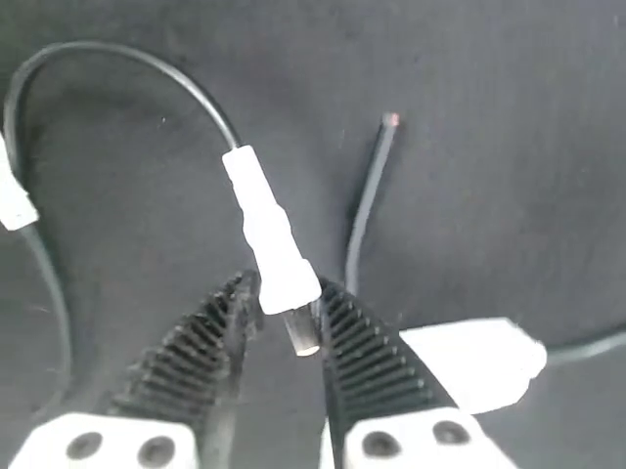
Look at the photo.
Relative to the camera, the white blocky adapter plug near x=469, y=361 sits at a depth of 16.4 cm.
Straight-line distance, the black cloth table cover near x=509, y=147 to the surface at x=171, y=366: 12.3 cm.
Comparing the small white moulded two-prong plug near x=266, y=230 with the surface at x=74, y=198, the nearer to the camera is the small white moulded two-prong plug near x=266, y=230.
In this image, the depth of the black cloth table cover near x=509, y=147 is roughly 14.7 cm.
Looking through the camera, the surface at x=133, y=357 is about 18.6 cm away.
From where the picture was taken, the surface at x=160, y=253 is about 16.5 cm away.
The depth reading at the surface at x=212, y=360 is 9.7 cm.
